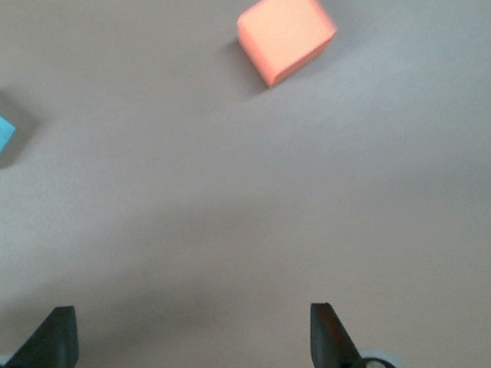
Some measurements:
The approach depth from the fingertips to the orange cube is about 19.2 cm.
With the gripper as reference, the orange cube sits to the right.
